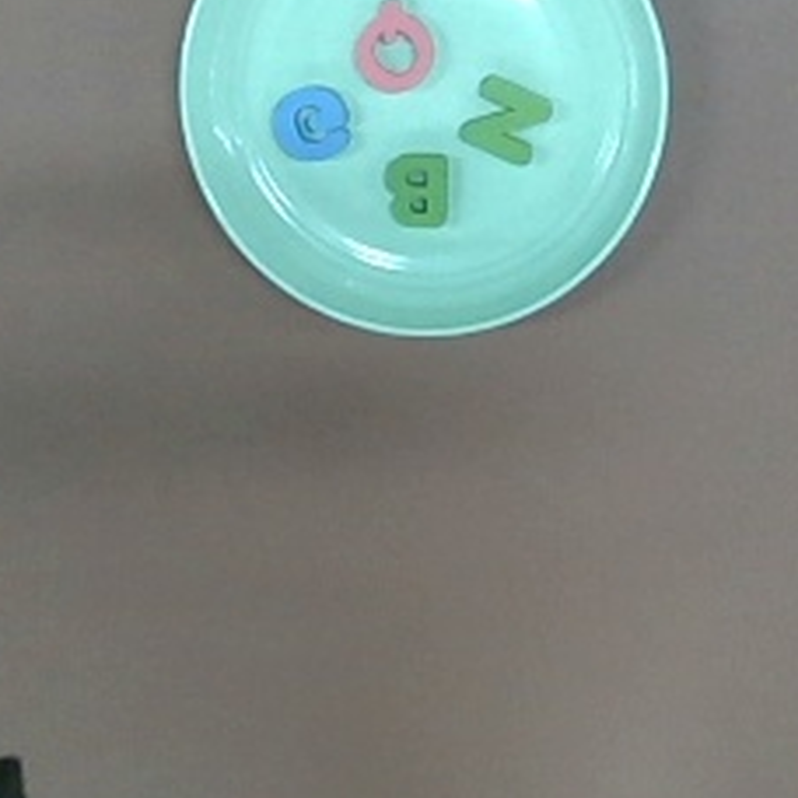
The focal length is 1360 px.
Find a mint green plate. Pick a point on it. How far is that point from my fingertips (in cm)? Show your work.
Where the fingertips would meet: at (426, 778), depth ≈ 16.4 cm
Mint green plate: at (425, 78), depth ≈ 57.0 cm
Forward = object depth - fingertip depth = 57.0 - 16.4 = 40.6 cm
Right of the fingertips ≈ -2.7 cm
Down from the fingertips ≈ -14.7 cm
Total distance = sqrt(forward^2 + right^2 + down^2) = sqrt(40.6^2 + (-2.7)^2 + (-14.7)^2) = 43.3 cm
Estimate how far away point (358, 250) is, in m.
0.58
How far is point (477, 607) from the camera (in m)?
0.63
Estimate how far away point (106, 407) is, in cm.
60.9
